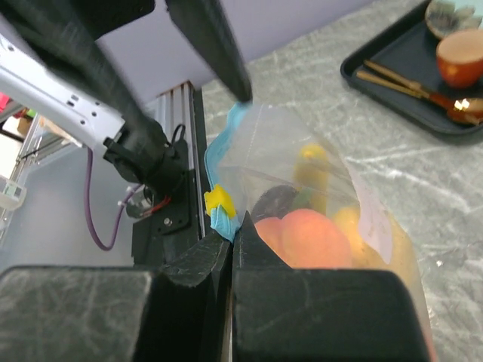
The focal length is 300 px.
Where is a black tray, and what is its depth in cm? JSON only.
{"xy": [404, 48], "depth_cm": 49.2}
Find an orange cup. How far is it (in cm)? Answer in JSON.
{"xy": [460, 50], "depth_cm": 37.5}
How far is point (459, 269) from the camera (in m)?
0.299
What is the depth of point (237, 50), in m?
0.106
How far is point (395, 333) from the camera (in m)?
0.030
